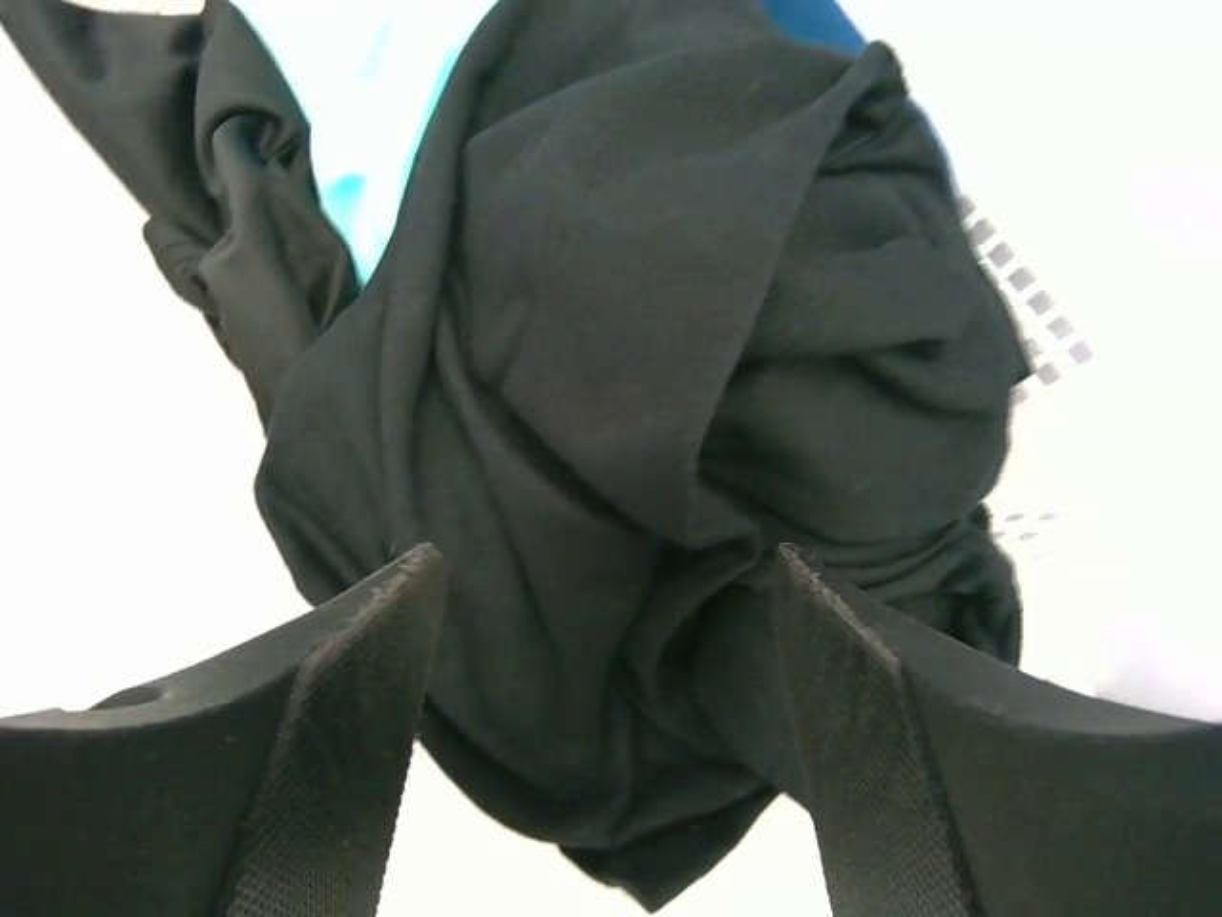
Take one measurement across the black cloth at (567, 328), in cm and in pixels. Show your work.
True span ≈ 19.1 cm
Endpoints: (256, 492), (931, 138)
Span in the image = √((931 - 256)² + (492 - 138)²) = 762 px
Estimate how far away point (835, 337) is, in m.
0.144
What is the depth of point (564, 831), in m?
0.183
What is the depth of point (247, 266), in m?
0.209
